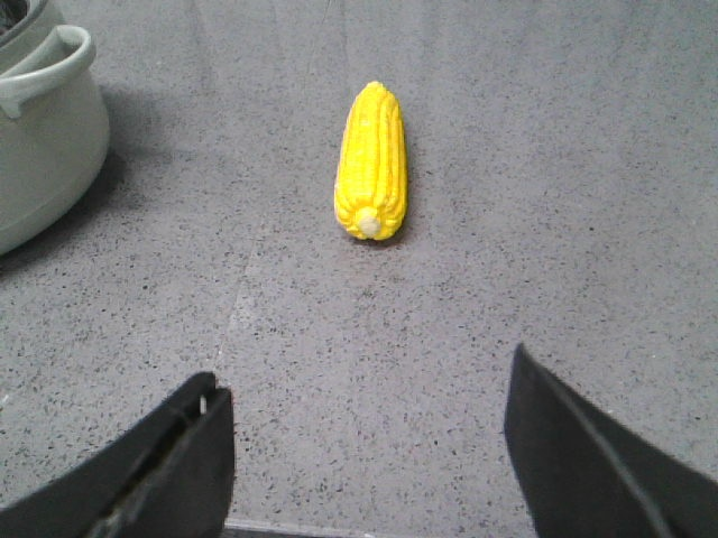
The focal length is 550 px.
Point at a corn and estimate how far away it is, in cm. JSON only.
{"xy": [373, 163], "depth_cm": 37.3}
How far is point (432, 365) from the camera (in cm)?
31.8
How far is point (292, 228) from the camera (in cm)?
39.8
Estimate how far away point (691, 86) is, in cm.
51.8
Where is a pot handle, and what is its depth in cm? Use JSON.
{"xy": [39, 67], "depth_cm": 33.2}
